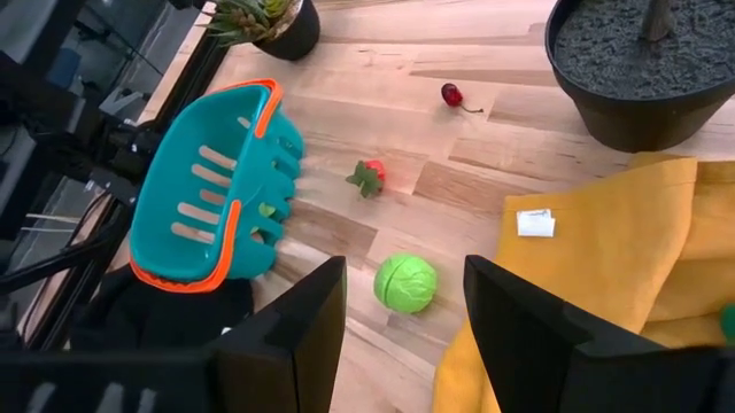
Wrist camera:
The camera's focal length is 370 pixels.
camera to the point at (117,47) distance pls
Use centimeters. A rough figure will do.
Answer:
303 cm.
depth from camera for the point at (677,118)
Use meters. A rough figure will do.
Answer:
0.22 m.
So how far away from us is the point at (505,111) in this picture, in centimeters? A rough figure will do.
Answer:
35 cm.
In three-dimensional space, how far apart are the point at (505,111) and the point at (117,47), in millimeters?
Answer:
3694 mm.
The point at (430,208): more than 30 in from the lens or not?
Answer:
No.
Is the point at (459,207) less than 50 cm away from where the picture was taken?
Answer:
Yes.
